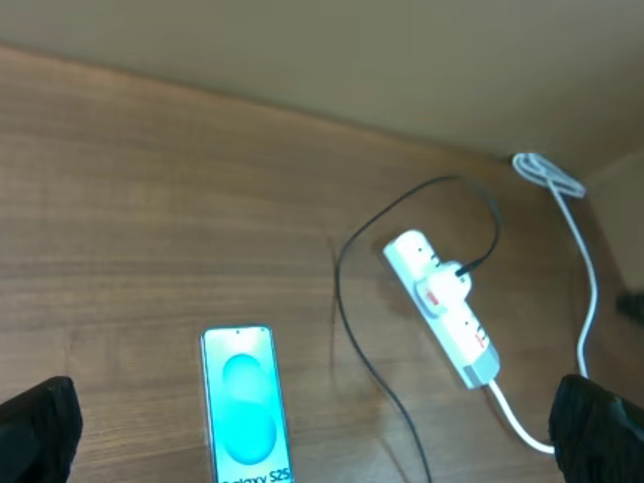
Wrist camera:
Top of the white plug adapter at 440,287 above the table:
6.1 centimeters.
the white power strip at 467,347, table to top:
2.8 centimeters.
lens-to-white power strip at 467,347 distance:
58.5 centimeters.
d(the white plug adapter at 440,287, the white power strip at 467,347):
8.7 centimeters.
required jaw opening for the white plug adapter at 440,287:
5.7 centimeters.
